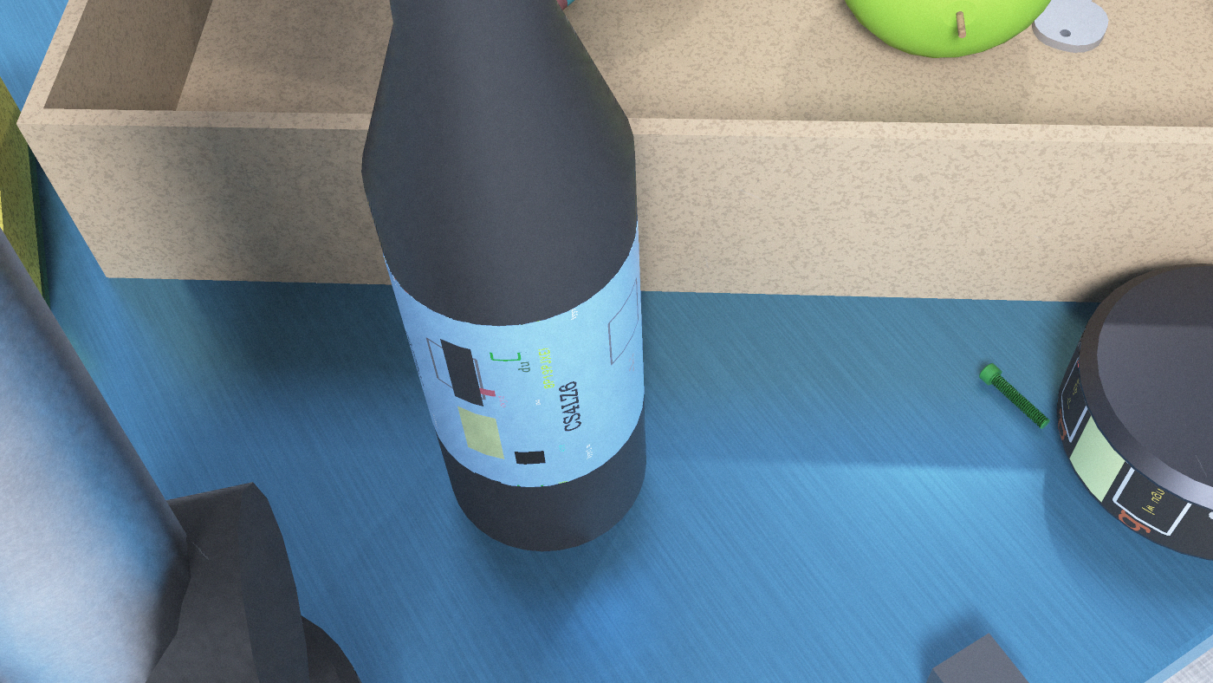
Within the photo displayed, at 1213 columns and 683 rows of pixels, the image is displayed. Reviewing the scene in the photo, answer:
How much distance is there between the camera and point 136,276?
1.477ft

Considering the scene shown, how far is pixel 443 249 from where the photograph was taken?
0.273 m

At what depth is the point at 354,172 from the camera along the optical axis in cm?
39.8

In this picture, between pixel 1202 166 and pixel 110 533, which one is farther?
pixel 1202 166

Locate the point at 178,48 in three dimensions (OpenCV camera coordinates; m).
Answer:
(-0.159, -0.109, 0.491)

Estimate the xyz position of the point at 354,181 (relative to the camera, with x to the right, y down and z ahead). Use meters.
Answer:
(-0.076, -0.048, 0.402)

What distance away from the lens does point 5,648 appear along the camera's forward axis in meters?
0.223

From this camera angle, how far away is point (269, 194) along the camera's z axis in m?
0.409

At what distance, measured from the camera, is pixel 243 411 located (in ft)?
1.374

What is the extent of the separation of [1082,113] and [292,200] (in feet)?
0.905

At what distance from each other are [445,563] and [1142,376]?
8.07 inches

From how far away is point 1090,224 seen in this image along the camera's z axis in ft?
1.302

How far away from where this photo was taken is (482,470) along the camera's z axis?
353 millimetres

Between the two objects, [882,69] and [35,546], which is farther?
[882,69]

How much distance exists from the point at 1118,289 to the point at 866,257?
0.245 ft

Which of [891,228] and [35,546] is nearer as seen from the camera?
[35,546]

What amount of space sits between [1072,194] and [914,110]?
10.1cm
